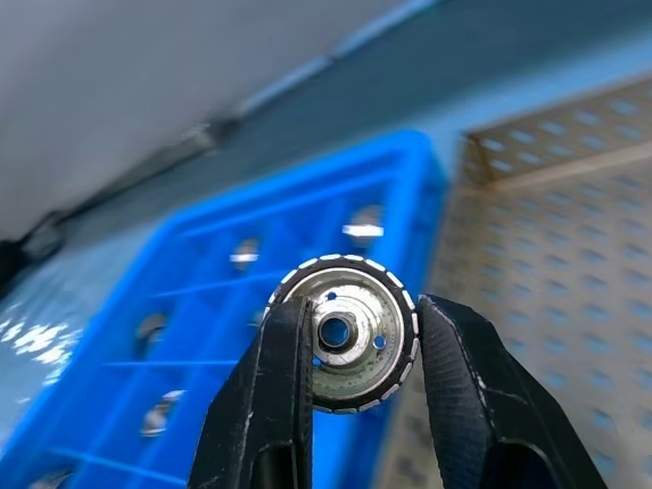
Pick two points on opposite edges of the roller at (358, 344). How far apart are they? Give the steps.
Actual span ~ 3.5 cm
Opposite edges: (313, 260), (387, 397)
Span in the image = sqrt((387 - 313)**2 + (397 - 260)**2) = 156 px
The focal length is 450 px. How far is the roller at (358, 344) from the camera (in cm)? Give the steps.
Distance from the camera = focal length * actual span / span in the image = 450 * 3.5 / 156 = 10.1 cm
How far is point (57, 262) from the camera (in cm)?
73.0
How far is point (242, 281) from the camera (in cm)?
26.6
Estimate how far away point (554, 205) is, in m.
0.225
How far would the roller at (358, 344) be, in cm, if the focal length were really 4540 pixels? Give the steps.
Distance from the camera = focal length * actual span / span in the image = 4540 * 3.5 / 156 = 101.9 cm
